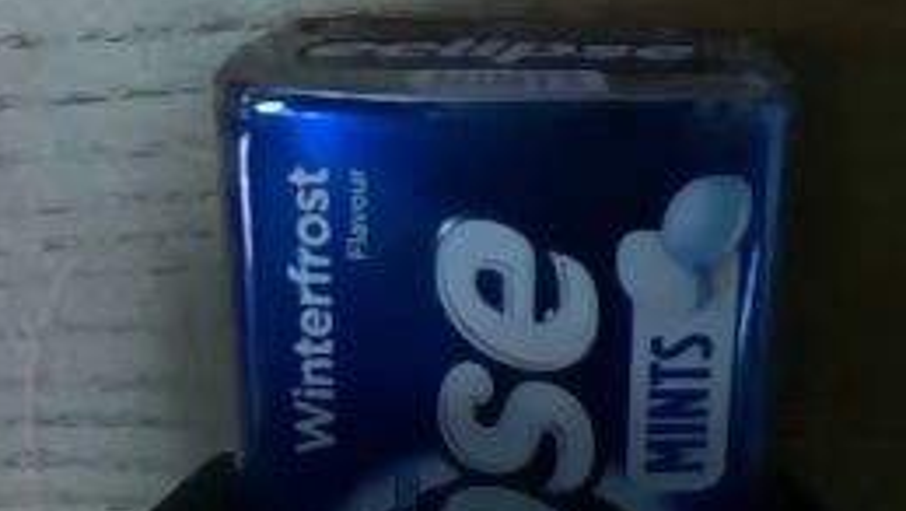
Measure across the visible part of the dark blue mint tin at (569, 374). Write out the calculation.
True span ≈ 3.7 cm
Edge pixels: (243, 374), (767, 374)
Span in pixels = 767 − 243 = 524 px
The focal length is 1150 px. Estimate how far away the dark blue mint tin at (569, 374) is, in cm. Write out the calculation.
Distance from the camera = focal length × true span / span in pixels = 1150 × 3.7 / 524 = 8.1 cm
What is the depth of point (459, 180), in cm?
7.8
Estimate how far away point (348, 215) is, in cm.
7.9
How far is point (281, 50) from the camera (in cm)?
8.9
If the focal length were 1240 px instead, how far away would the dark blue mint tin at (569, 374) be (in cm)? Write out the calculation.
Distance from the camera = focal length × true span / span in pixels = 1240 × 3.7 / 524 = 8.8 cm
